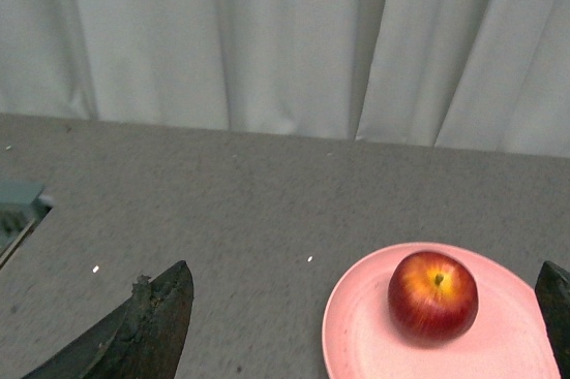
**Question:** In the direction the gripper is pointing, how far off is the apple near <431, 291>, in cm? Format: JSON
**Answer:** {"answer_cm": 18.0}

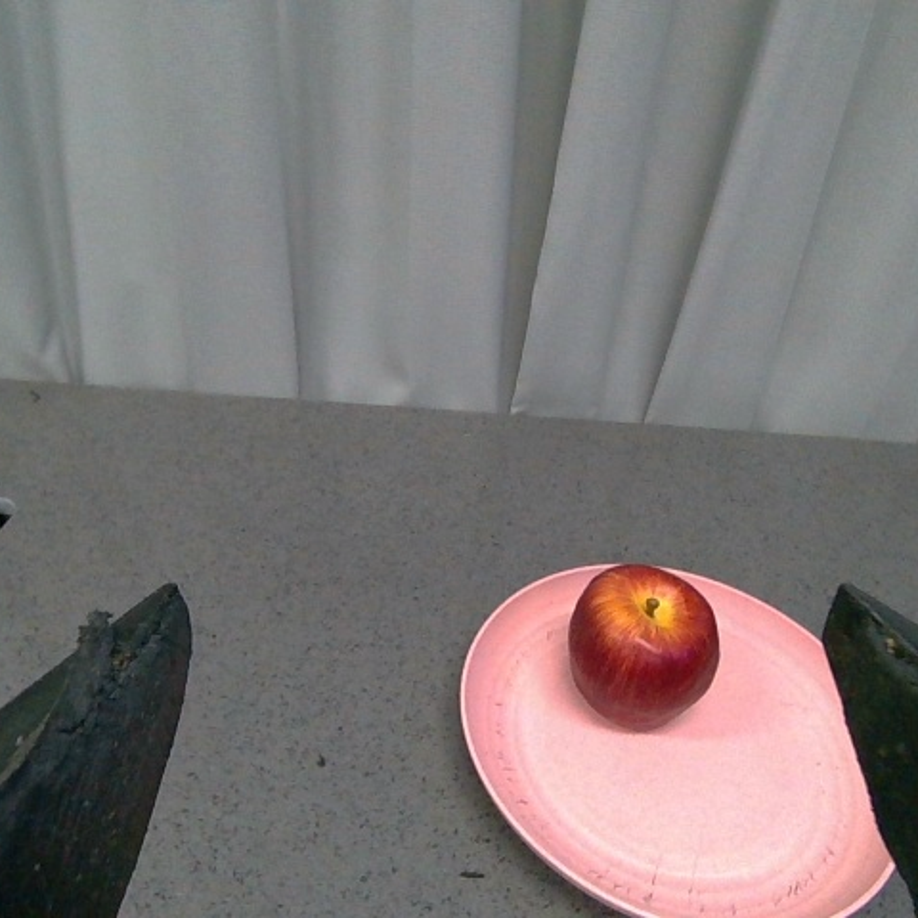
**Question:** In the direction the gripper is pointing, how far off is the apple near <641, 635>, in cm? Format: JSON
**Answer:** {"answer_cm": 21.1}

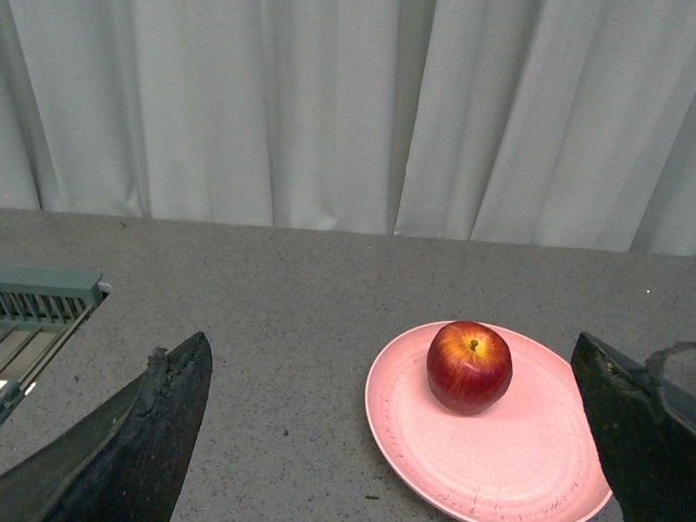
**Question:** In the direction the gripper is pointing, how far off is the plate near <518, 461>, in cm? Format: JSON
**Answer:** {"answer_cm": 16.2}

